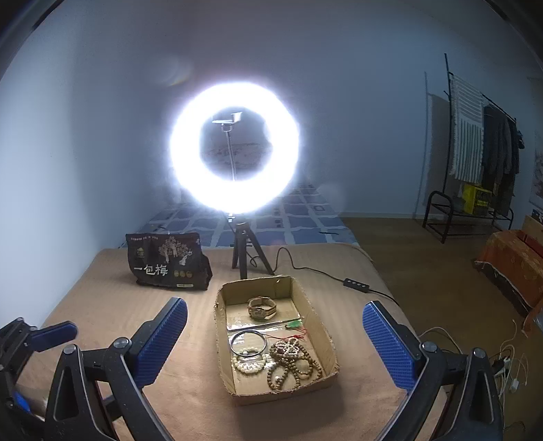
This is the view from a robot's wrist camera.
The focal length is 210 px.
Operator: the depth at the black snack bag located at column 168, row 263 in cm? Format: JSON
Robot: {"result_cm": 50.0}
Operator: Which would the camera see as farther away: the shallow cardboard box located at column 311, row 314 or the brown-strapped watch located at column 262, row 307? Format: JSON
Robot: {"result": "brown-strapped watch"}
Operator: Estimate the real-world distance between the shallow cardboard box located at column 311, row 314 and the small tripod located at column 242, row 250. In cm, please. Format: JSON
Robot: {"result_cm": 22.2}
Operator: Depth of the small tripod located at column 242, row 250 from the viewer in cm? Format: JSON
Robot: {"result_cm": 50.0}
